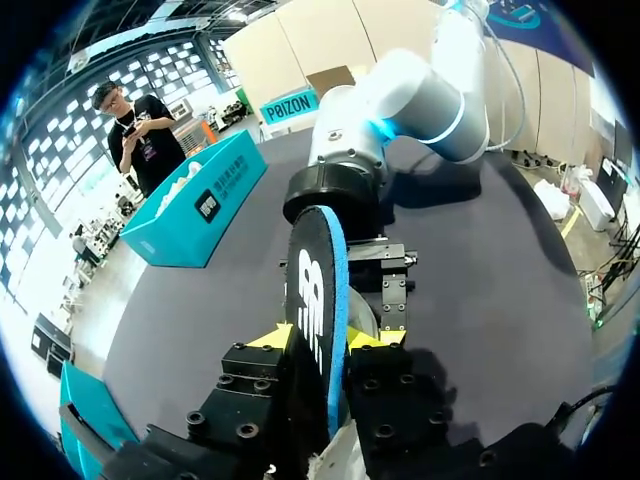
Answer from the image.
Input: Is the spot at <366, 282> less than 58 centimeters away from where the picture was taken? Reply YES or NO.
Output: YES
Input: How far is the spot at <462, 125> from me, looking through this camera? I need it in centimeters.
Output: about 17.3 centimeters
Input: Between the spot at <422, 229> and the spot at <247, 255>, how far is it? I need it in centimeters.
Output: about 28.3 centimeters
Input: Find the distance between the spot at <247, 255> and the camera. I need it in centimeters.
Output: about 35.3 centimeters
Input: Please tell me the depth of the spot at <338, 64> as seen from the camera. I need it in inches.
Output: about 55.2 inches
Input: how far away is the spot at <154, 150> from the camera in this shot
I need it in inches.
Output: about 35.8 inches
